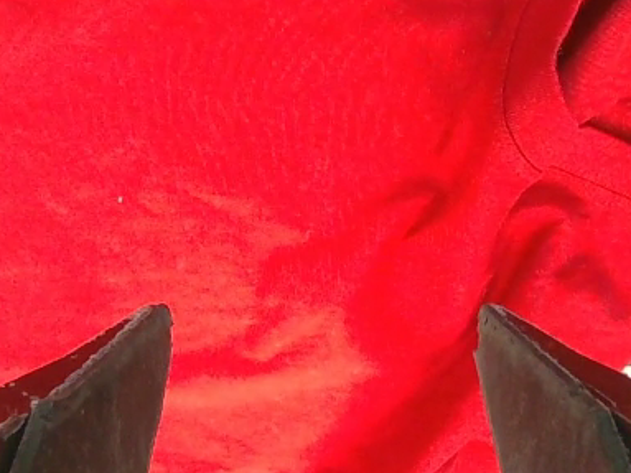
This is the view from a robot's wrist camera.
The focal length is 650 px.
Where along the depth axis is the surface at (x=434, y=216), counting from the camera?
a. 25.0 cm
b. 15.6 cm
a.

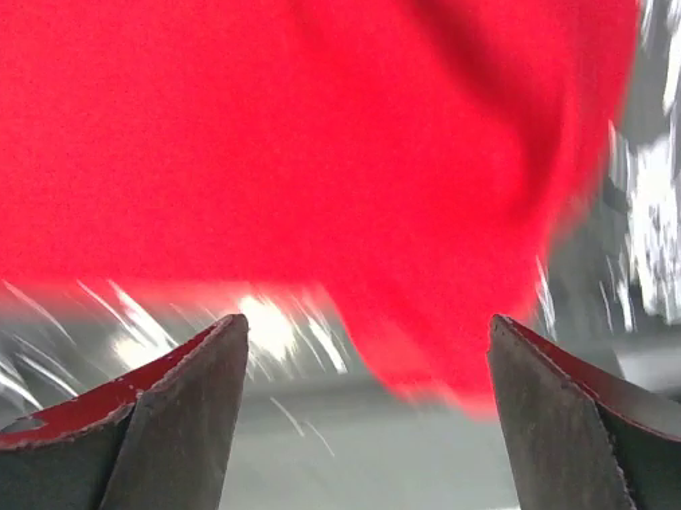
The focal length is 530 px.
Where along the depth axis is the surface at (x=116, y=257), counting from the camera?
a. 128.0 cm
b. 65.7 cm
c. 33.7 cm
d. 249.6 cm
c.

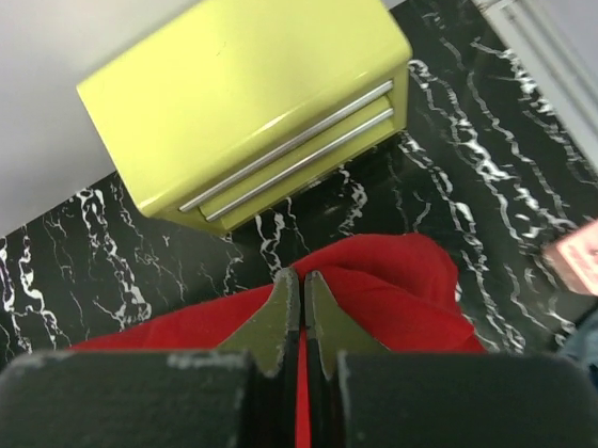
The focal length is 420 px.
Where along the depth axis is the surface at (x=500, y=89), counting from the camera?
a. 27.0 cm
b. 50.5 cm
b.

